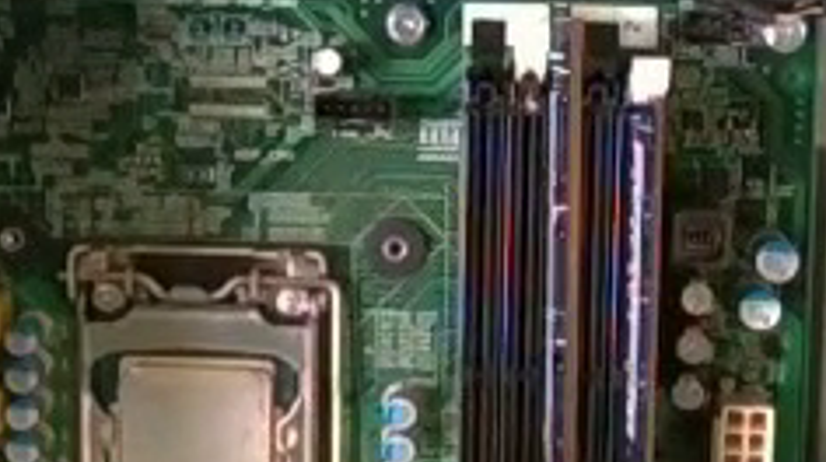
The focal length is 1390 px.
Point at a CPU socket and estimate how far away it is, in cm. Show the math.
Location: (215, 341)
Edge pixels: (82, 416), (330, 416)
Apparent size = 330 - 82 = 248 px
True size ~ 4.8 cm
Depth = focal length * true size / apparent size = 1390 * 4.8 / 248 = 26.9 cm
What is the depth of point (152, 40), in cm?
26.7
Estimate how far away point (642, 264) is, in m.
0.260
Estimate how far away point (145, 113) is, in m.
0.268
